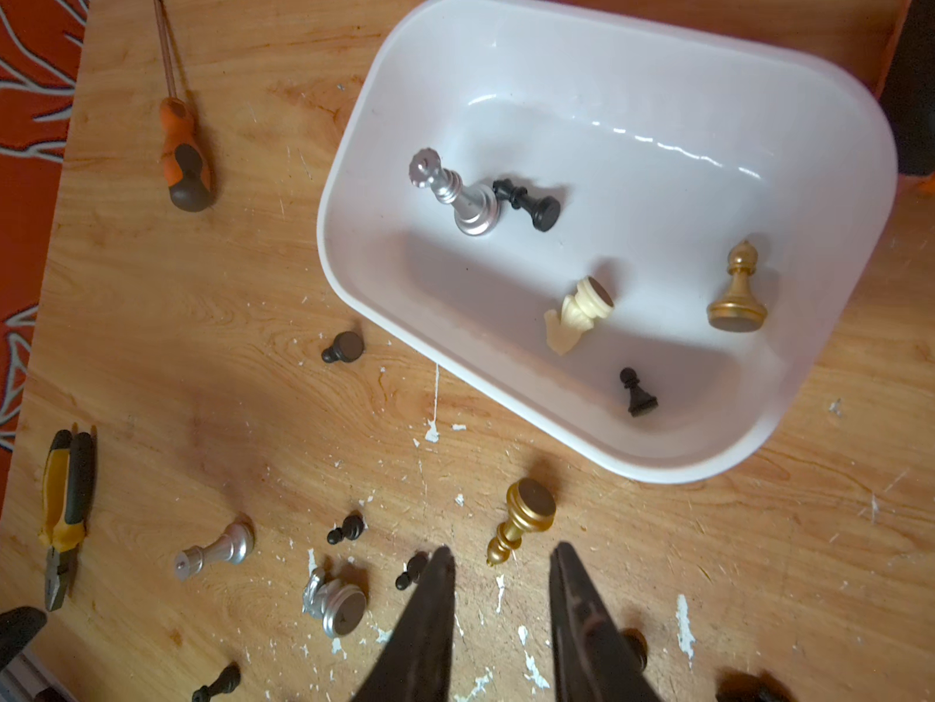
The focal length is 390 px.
Prompt: If a wipe transition reveals the image starting from the right edge, is the gripper revealed after or before the small black pawn seen at (643,403)?
Response: after

Prompt: If I rotate the picture 90 degrees clockwise, is the gripper below or above the small black pawn seen at (643,403)?
Response: above

